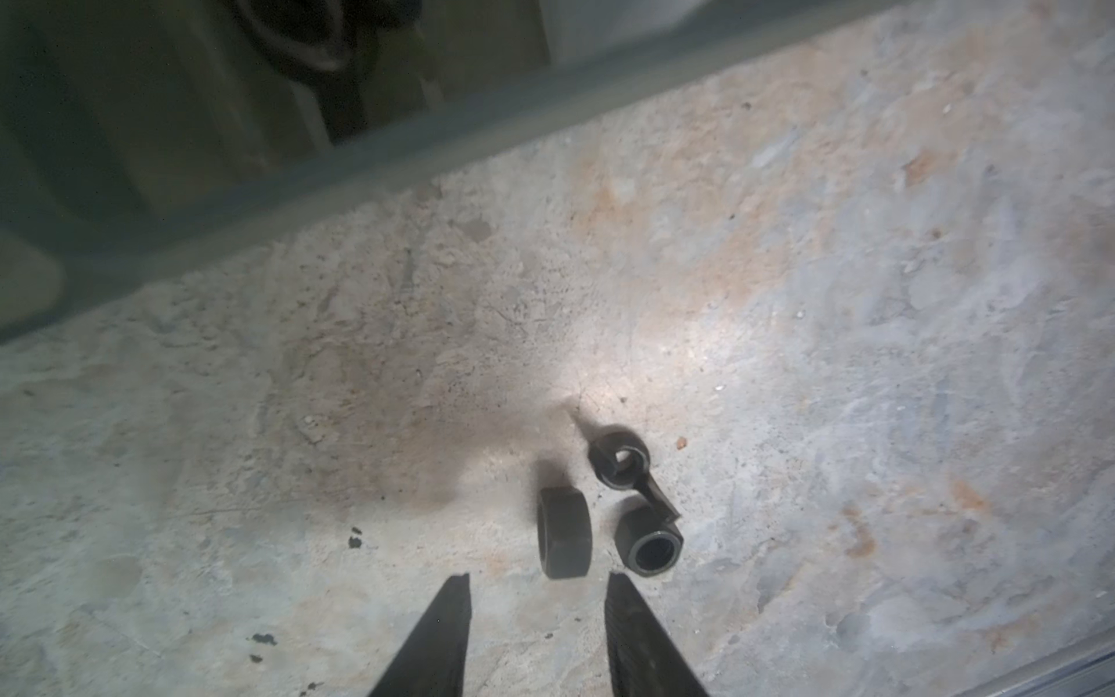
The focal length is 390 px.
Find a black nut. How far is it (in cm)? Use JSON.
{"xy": [648, 538], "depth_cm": 11.5}
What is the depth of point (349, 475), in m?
0.105
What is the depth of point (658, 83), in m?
0.082
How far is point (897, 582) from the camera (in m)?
0.158
